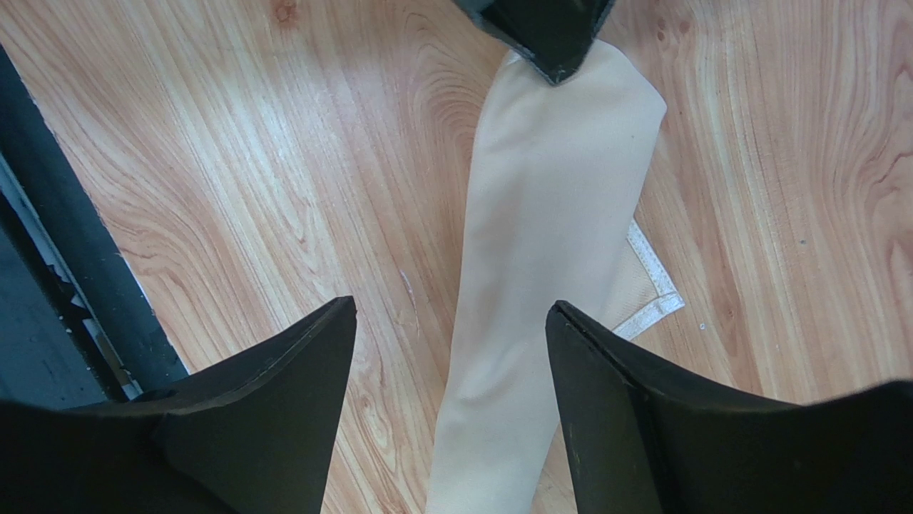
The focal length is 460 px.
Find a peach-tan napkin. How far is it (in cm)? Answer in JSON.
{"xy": [546, 214], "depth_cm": 20.3}
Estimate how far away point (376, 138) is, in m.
0.209
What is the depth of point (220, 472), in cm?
6.6
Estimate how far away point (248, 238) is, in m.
0.215
